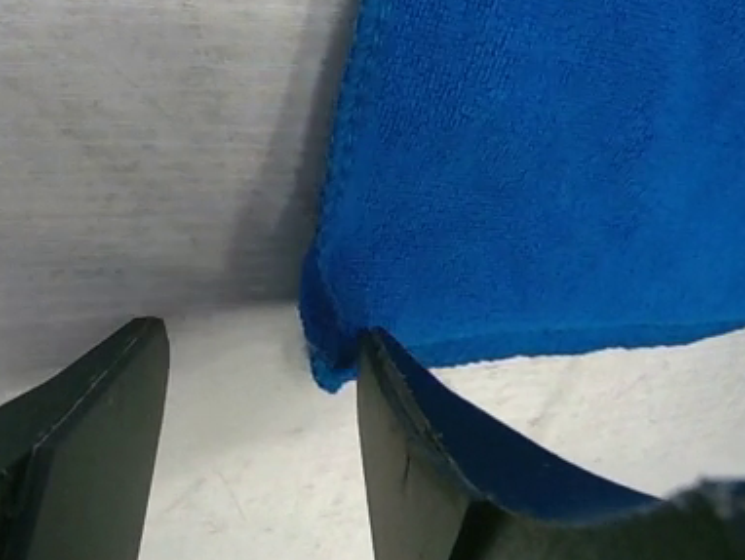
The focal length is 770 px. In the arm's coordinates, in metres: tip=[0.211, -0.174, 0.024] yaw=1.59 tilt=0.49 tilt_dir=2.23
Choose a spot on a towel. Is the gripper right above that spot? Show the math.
Towel: at (638, 69)
Going straight down, the gripper lands at: (238, 309)
Error right in the picture ≈ 0.084 m
Error up in the picture ≈ 0.042 m
Picture right, in the arm's axes = (cos(yaw), sin(yaw)) = (cos(1.59), sin(1.59)) = (-0.019, 1.000)
Picture up, in the arm's axes = (-sin(yaw), cos(yaw)) = (-1.000, -0.019)
Move = error right × picture right + error up × picture up = 0.084 × (-0.019, 1.000) + 0.042 × (-1.000, -0.019) = (-0.044, 0.083) m
Goal = tip + move = (0.211, -0.174) + (-0.044, 0.083) = (0.167, -0.091) m
Length of the move = √((-0.044)² + 0.083²) = 0.094 m
Lined up (within 0.02 m)? 0.094 ≥ 0.02, so no
